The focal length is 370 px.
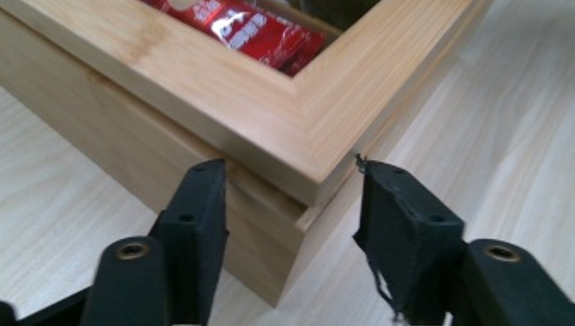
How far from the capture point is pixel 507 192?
0.210 metres

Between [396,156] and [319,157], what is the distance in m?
0.141

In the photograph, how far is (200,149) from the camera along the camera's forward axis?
0.099 meters

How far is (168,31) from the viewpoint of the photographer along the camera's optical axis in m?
0.104

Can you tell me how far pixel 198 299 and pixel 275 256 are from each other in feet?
0.161

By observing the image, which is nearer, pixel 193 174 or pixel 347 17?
pixel 193 174

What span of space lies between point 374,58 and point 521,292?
6.7 centimetres

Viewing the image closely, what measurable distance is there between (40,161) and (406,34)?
181 mm

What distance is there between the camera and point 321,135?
0.290 feet

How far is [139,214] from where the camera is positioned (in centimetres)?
17.3

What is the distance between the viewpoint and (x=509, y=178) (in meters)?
0.216

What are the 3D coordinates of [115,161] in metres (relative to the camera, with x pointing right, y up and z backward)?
(-0.079, 0.001, -0.165)

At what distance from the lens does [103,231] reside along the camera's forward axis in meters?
0.166

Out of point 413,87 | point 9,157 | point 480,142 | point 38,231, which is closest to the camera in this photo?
point 413,87

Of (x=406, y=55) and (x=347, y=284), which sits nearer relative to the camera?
(x=406, y=55)

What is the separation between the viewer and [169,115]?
0.321ft

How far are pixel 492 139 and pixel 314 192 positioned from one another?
7.52 inches

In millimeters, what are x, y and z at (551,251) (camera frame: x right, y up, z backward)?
(131, -44, -190)

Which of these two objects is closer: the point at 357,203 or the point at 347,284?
the point at 347,284

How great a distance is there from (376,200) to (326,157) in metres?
0.015

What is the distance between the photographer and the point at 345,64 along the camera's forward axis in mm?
101

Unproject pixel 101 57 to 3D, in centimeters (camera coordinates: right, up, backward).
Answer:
(-5.1, 2.9, -9.8)

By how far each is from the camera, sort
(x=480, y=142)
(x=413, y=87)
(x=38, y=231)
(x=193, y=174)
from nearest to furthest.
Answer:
(x=193, y=174) < (x=413, y=87) < (x=38, y=231) < (x=480, y=142)
